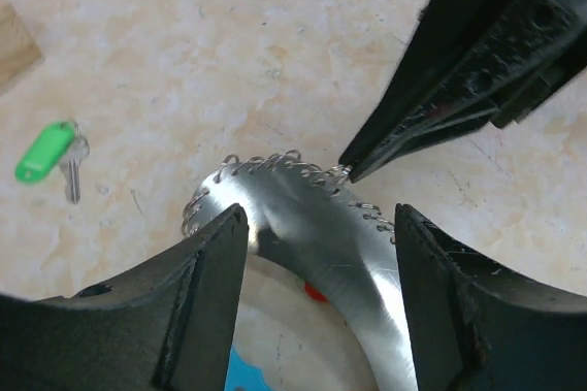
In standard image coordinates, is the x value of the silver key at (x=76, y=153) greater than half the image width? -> no
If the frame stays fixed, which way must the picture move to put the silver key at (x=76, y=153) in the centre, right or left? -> right
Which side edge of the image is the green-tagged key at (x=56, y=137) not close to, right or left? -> right
